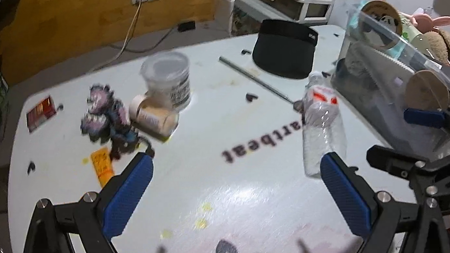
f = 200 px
- Suppose a radar at the camera lens pinged once. Would the echo off the black visor cap @ (284, 52) arrive before the echo off the small beige bottle @ (154, 116)?
- No.
- If the black visor cap @ (284, 52) should be pushed away from the small beige bottle @ (154, 116), do the fingers go on its right or left side in the camera image?
- Left.
- Viewing this photo on a small screen that starts at the top and scrolls down, which of the black visor cap @ (284, 52) or the small beige bottle @ (154, 116) comes into view first?
- The black visor cap.
- Suppose the planner mirrors the frame horizontally. Which side, left or right, holds the small beige bottle @ (154, 116)?
- Right.
